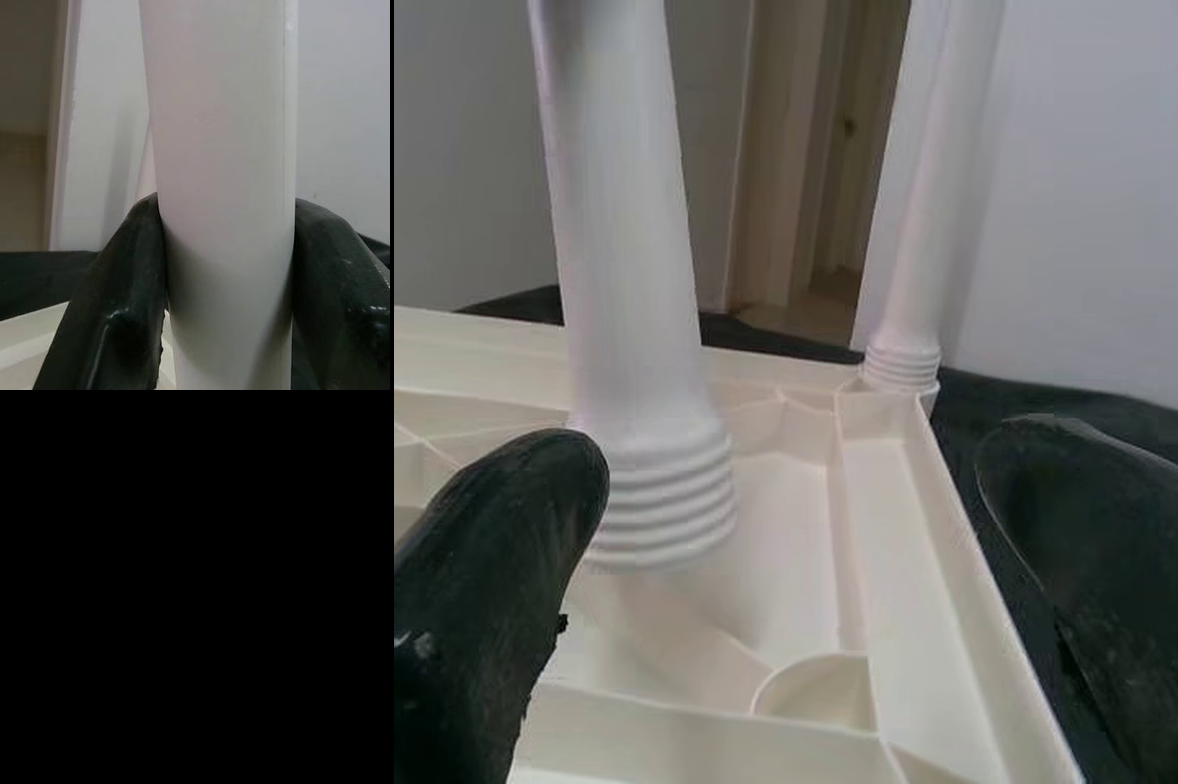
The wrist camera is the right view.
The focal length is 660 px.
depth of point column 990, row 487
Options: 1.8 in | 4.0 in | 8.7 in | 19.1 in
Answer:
4.0 in
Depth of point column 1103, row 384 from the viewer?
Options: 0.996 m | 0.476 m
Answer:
0.476 m
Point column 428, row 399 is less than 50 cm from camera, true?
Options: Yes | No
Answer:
Yes
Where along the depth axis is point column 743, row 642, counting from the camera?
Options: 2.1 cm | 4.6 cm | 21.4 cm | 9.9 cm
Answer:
21.4 cm
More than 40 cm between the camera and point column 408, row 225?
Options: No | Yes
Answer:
Yes
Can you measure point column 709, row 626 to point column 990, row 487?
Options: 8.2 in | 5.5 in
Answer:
5.5 in
